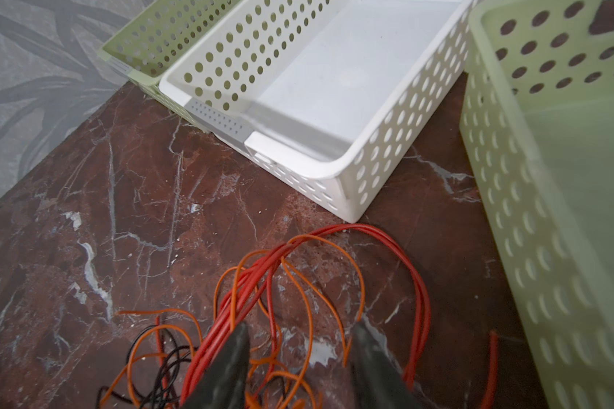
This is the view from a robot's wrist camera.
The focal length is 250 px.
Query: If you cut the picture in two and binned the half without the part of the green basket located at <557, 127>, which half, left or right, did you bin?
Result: left
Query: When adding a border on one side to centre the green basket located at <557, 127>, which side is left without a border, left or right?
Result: left
